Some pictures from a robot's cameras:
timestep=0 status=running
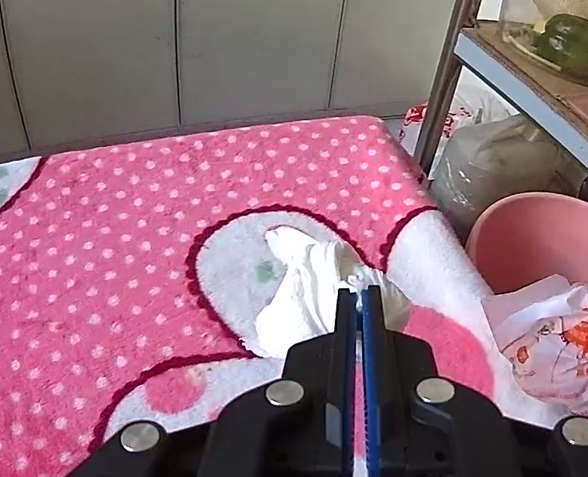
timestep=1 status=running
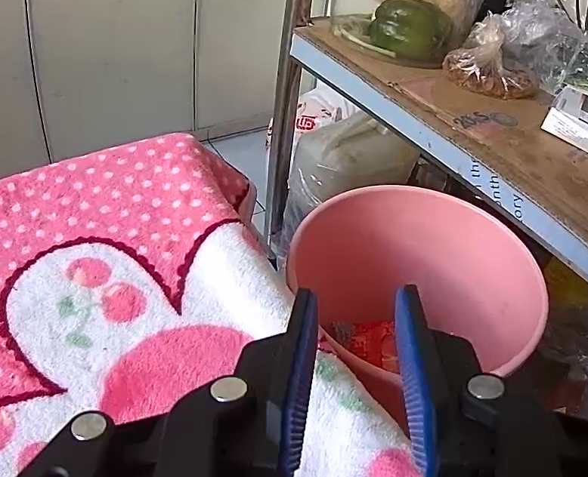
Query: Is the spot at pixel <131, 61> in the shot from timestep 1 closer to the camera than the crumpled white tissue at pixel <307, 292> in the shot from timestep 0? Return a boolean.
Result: false
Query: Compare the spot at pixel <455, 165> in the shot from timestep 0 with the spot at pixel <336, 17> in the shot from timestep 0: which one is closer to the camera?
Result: spot at pixel <455, 165> in the shot from timestep 0
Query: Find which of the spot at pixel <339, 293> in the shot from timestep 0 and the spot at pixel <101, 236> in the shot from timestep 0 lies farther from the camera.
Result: spot at pixel <101, 236> in the shot from timestep 0
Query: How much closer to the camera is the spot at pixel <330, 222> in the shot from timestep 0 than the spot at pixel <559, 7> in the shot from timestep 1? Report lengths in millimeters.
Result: 128
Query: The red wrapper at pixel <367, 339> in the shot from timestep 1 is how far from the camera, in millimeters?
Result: 474
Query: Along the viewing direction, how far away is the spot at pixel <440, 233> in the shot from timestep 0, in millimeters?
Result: 320
